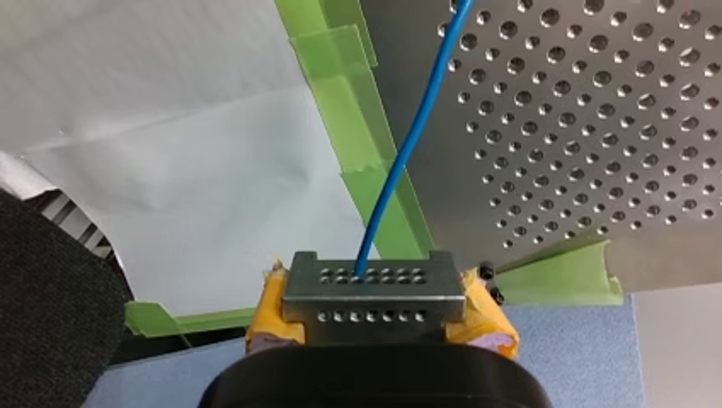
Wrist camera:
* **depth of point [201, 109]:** 33.3 cm.
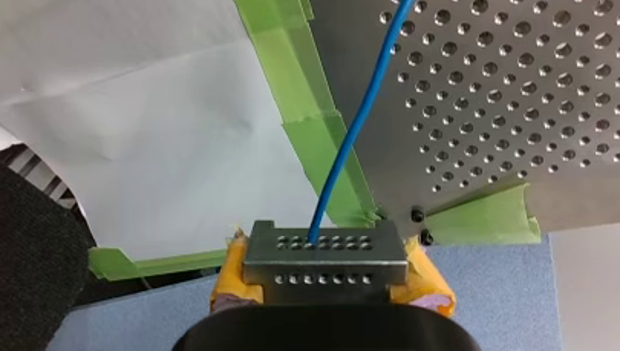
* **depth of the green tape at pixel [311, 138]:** 34.1 cm.
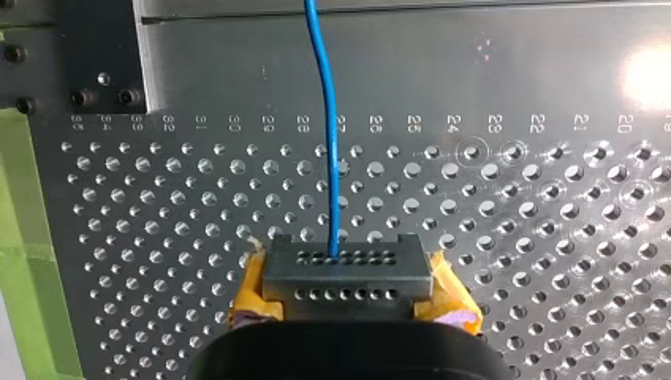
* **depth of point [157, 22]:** 25.9 cm.
